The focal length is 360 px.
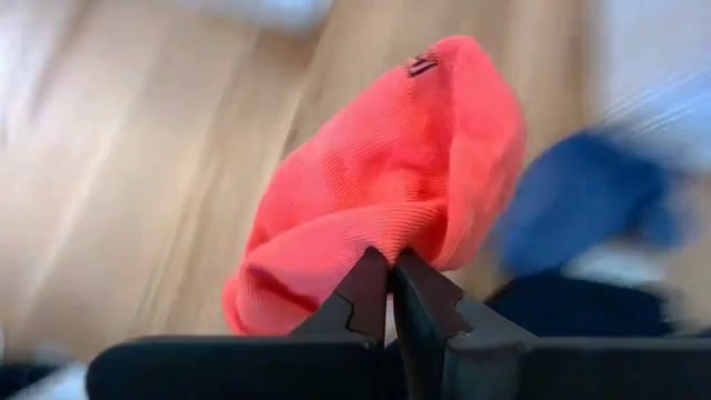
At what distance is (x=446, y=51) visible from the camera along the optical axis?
118mm

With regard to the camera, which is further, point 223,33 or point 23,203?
point 223,33

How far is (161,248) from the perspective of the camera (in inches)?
7.47

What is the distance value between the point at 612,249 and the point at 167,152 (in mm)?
269

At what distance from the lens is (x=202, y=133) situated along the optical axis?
20.9 cm

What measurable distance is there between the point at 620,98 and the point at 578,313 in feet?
0.434

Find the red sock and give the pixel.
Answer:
[388,190]

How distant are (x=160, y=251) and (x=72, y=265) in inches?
1.66

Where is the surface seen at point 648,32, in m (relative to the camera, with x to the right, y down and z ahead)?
(0.165, -0.097, 0.202)

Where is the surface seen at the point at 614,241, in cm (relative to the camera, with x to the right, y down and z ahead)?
(15.6, 2.3, 21.7)

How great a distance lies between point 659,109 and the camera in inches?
7.68

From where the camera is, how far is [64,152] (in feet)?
0.639

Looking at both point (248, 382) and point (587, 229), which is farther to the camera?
point (587, 229)

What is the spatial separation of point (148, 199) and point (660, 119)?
0.287m

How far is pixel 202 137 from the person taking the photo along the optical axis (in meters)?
0.208

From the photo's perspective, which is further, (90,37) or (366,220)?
(90,37)

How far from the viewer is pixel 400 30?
0.814 feet

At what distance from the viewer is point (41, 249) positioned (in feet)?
0.594
